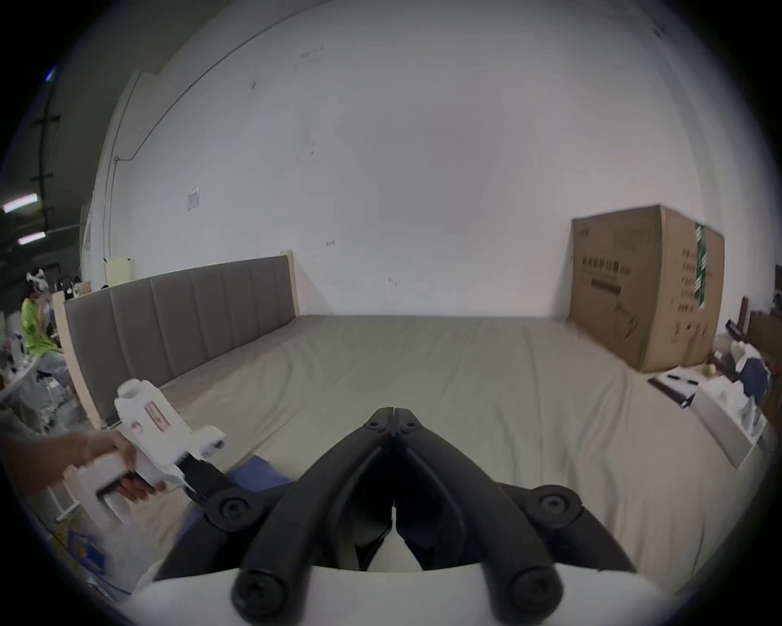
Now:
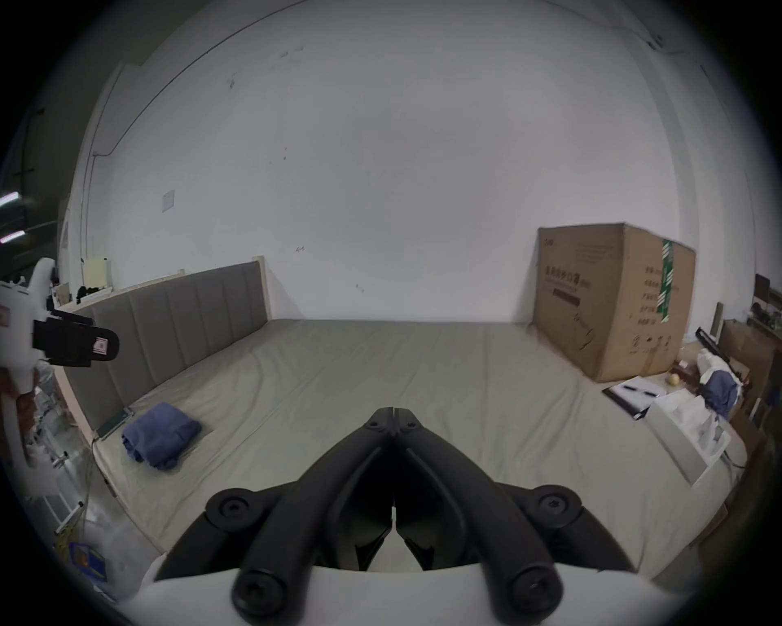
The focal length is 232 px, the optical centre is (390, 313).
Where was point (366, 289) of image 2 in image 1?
[399, 283]
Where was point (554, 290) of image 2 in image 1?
[592, 281]
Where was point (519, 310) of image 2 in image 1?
[556, 304]
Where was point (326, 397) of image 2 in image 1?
[364, 389]
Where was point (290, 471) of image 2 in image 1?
hidden
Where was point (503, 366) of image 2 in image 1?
[548, 357]
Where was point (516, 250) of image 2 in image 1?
[551, 242]
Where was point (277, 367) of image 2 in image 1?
[308, 359]
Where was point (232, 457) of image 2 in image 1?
[255, 453]
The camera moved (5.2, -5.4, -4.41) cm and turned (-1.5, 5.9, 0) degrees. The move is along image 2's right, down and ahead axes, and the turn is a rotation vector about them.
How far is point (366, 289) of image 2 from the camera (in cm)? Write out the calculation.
Same point in image 1: (399, 283)
Lens distortion: small
With the camera's turn undone = (399, 283) rotated by (1.5, -5.9, 0) degrees = (375, 277)
Parallax in y = 277 - 289 = -12 px
Pixels from centre = 277 - 313 = -36 px
Depth = (focal length · move down - pixels from centre · move ahead) / parallax = (232 · (-5.4) - (-36) · (-4.41)) / (-12) = (-1252.8 - 158.76) / (-12) = -1411.56 / (-12) = 117.6 cm
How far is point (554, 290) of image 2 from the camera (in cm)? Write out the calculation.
Same point in image 1: (592, 281)
Lens distortion: too large to triangulate
Depth by eye ≈ 86.8 cm
